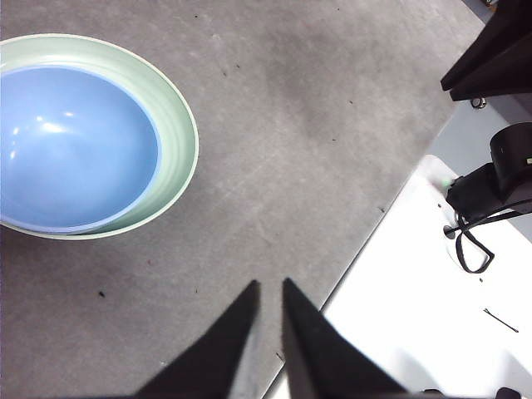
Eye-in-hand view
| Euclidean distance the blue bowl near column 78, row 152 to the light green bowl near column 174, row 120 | 8.1 cm. |
